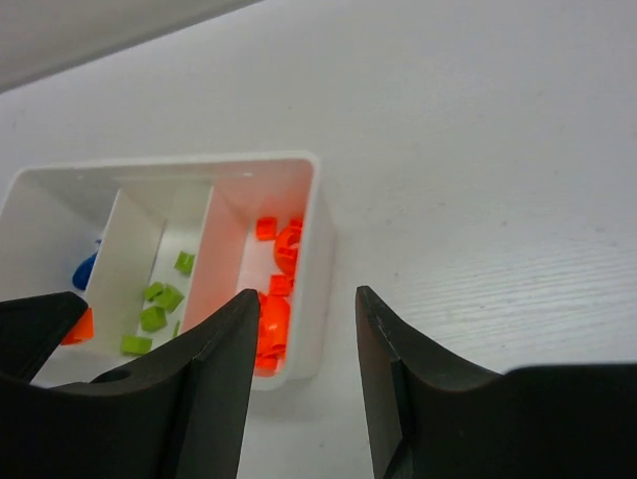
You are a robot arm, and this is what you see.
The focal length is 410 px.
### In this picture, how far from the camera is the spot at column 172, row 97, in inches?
17.6 in

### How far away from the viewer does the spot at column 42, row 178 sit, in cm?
33.7 cm

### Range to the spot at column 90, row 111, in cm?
48.0 cm

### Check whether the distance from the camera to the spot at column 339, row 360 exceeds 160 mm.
yes

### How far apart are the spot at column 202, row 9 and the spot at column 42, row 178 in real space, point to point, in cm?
28.5 cm

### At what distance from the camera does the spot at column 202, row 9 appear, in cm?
48.9 cm

